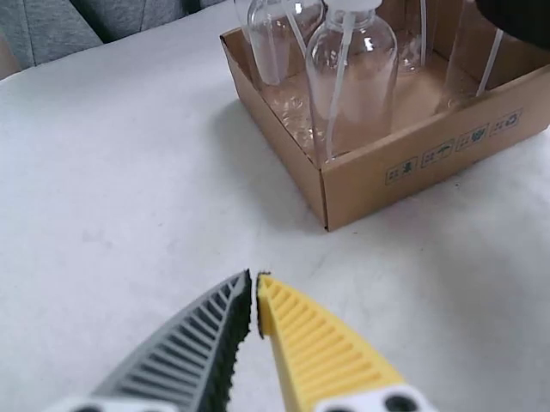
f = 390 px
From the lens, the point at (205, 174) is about 28.1 centimetres away.
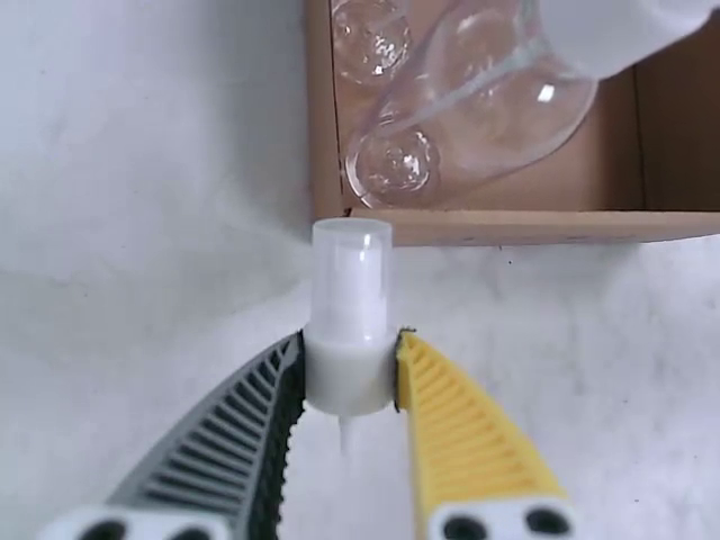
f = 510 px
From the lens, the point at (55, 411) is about 17.3 centimetres away.
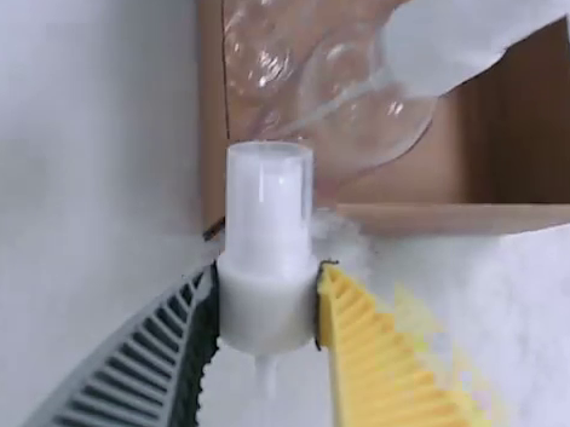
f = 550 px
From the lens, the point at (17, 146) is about 21.0 centimetres away.
